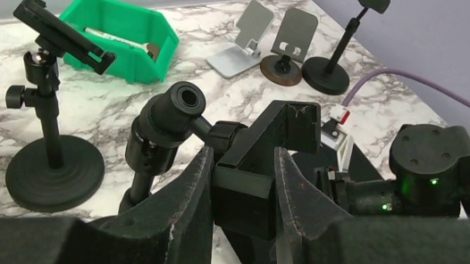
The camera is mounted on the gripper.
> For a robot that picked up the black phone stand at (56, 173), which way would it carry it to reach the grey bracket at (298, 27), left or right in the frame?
right
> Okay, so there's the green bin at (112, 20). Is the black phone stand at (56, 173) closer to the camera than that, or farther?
closer
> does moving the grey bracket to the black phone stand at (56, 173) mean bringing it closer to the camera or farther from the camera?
closer
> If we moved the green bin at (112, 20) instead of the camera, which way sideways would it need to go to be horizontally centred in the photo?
right
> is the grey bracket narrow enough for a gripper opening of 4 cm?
no
